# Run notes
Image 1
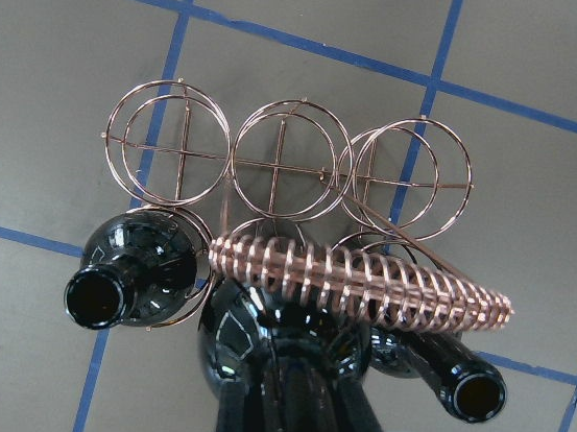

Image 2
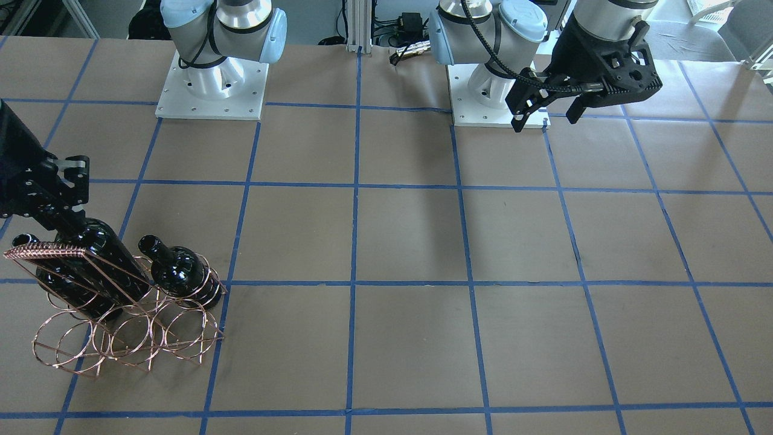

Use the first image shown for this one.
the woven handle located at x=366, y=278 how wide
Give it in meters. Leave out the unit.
0.020
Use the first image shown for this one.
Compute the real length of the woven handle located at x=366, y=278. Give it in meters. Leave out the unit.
0.093
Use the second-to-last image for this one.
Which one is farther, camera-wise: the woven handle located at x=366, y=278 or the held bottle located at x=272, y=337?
held bottle
